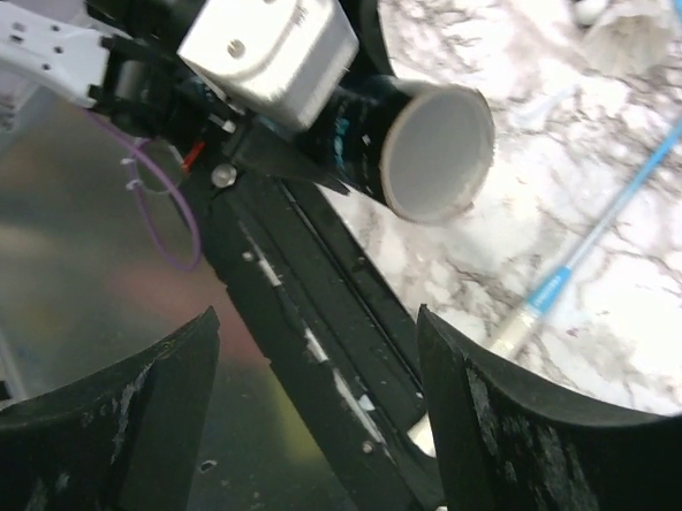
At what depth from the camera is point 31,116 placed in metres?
0.67

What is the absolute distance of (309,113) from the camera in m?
0.16

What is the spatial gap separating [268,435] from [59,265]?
0.39 m

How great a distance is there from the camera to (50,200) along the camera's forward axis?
0.64 m

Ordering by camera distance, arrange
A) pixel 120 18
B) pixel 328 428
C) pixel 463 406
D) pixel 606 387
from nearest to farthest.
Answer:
pixel 463 406, pixel 120 18, pixel 606 387, pixel 328 428

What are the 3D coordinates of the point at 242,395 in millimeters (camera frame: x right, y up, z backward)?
(-110, -156, -500)

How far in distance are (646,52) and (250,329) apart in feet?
1.51

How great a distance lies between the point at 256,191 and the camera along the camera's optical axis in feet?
1.71

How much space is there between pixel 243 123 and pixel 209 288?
32.4 cm

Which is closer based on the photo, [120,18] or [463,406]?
[463,406]

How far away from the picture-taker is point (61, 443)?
0.06m

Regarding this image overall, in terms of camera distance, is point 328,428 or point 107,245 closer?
point 328,428

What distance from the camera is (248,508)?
486 millimetres

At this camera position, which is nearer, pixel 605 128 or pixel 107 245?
pixel 605 128

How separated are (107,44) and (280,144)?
289 millimetres

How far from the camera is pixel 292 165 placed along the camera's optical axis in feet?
0.81

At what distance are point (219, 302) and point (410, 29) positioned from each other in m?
0.36

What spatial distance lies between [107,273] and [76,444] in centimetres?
58.9

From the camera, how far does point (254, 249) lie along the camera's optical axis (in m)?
0.51

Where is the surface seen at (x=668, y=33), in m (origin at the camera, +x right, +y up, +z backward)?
(0.278, 0.188, -0.384)

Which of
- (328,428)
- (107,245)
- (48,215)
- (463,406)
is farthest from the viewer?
(48,215)

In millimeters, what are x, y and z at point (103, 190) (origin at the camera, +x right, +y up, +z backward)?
(-321, 88, -602)

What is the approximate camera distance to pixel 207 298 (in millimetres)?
528
